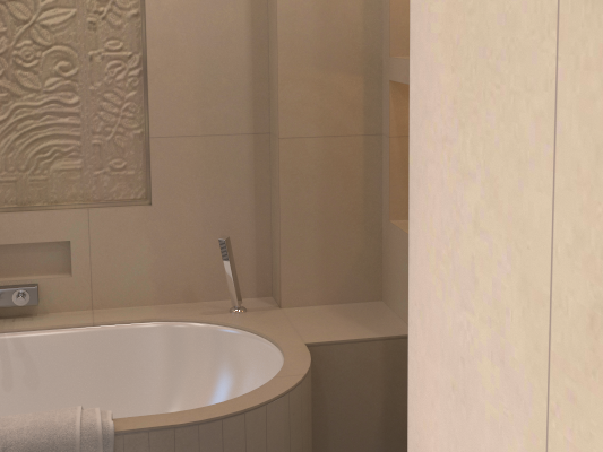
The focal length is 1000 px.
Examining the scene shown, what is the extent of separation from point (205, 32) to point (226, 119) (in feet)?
1.02

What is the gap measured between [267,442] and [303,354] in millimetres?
392

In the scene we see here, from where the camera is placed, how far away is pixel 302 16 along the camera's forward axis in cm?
333

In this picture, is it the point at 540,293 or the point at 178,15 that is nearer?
the point at 540,293

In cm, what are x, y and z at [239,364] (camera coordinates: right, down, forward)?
(-20, 45, 333)

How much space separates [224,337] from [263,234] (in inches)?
17.1

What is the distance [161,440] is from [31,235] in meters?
1.15

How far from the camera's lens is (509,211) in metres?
0.50

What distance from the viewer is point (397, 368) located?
10.7ft

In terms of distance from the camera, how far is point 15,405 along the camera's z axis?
130 inches

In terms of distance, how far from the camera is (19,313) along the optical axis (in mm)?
3491

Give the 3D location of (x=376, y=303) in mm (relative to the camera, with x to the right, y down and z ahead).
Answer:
(265, 273, 3578)

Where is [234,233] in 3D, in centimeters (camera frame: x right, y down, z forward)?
(-24, 2, 360)

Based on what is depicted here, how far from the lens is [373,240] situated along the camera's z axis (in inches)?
140

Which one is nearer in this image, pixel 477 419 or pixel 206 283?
pixel 477 419

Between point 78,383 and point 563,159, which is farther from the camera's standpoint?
point 78,383

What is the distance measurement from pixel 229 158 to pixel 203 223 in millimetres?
247

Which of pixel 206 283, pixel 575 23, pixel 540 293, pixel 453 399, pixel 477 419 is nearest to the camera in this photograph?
pixel 575 23

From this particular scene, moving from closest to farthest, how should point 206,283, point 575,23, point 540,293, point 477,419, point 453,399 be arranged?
point 575,23 < point 540,293 < point 477,419 < point 453,399 < point 206,283

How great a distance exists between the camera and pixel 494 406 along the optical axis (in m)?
0.53

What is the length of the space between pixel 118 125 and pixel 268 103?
1.73ft

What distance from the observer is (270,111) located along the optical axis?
11.5 feet

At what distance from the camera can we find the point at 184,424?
8.48ft
